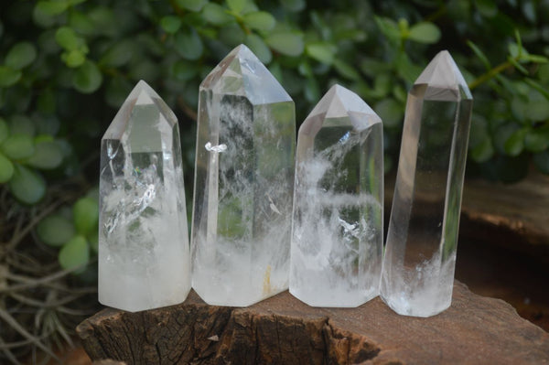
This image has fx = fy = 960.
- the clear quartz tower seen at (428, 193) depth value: 34.9 centimetres
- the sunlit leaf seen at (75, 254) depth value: 40.9 centimetres
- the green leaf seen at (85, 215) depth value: 41.6 centimetres
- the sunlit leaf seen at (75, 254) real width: 1.3 centimetres
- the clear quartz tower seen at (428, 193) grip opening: 2.4 centimetres
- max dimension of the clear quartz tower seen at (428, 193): 9.8 centimetres
